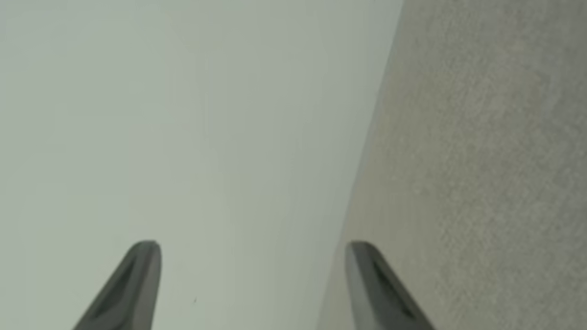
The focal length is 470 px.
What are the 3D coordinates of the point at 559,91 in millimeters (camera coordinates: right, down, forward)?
(99, -27, 188)

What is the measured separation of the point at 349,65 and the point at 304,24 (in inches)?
2.96

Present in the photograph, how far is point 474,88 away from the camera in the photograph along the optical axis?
9.58 inches

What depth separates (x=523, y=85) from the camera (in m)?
0.209

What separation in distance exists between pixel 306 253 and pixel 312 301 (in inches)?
4.04

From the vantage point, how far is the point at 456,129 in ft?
0.833

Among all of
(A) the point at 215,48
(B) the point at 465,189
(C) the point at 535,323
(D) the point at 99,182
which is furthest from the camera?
(D) the point at 99,182

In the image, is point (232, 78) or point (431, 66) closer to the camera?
point (431, 66)

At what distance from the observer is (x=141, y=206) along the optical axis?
0.658 metres

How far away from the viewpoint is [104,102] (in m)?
0.585

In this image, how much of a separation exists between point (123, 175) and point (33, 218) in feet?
0.527

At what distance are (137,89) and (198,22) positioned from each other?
0.112 m

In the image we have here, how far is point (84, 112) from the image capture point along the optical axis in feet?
1.929

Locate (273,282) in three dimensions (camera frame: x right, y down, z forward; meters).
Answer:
(-0.032, 0.192, 0.750)

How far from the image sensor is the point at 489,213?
0.716ft

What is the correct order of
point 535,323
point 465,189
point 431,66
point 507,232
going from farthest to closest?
point 431,66 → point 465,189 → point 507,232 → point 535,323

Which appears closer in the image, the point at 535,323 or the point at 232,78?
the point at 535,323

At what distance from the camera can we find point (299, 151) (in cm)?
64.5

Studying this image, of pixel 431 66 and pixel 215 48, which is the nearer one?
pixel 431 66

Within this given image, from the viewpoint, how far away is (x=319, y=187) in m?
0.674

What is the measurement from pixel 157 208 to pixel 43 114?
194 millimetres

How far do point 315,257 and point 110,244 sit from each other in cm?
31.7

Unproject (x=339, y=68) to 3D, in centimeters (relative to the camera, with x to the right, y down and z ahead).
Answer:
(5.4, -11.6, 59.8)
